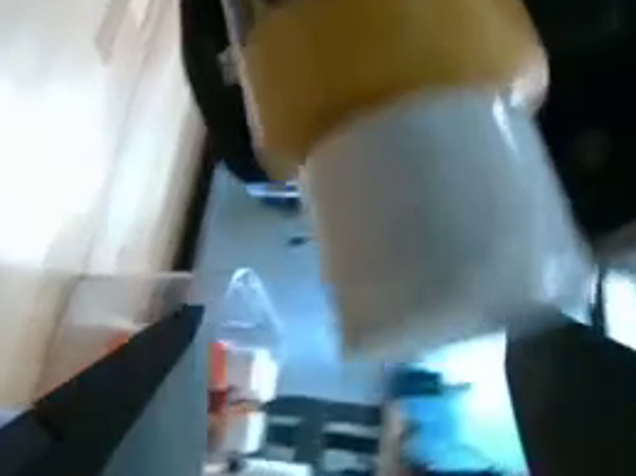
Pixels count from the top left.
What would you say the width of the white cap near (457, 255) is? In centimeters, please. about 2.6cm
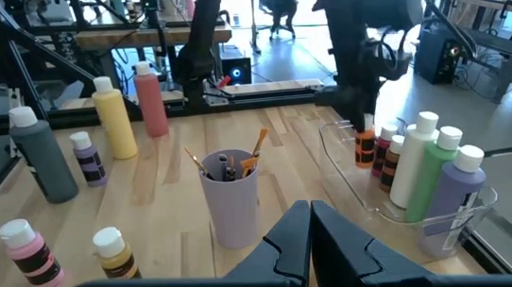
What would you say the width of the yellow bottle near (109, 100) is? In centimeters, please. about 4.7cm
